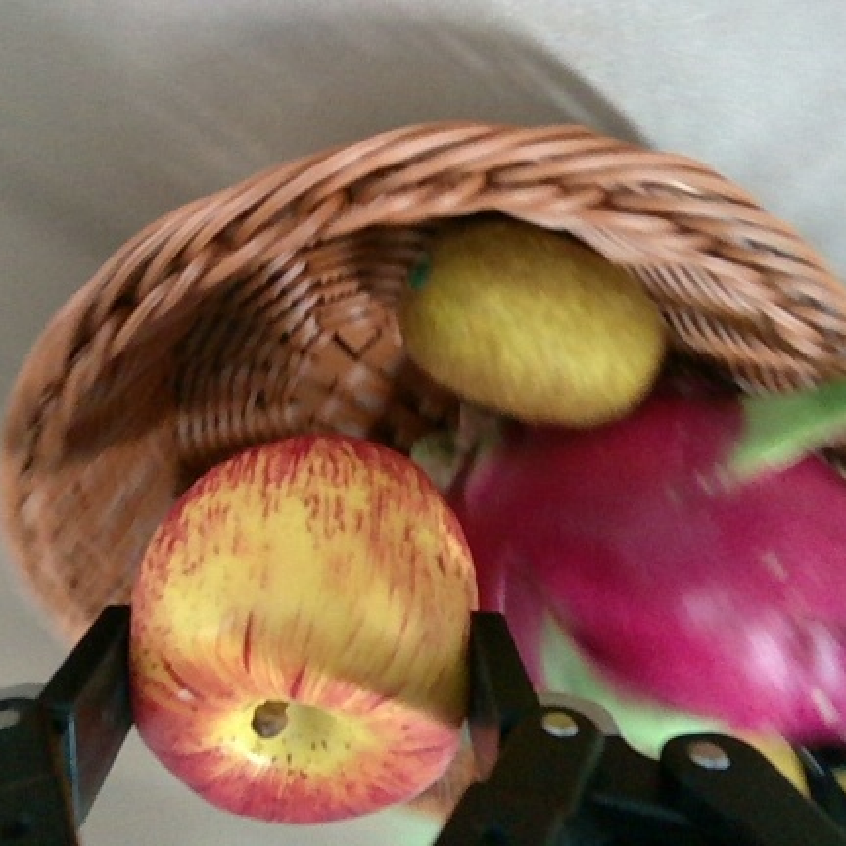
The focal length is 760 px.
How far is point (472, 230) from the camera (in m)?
0.18
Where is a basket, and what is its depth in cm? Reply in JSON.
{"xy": [210, 337], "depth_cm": 22.8}
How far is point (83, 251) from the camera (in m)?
0.23
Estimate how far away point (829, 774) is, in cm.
16.7
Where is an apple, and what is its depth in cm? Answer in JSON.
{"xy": [300, 623], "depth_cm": 12.5}
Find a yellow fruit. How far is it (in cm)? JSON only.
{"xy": [529, 322], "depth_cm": 17.2}
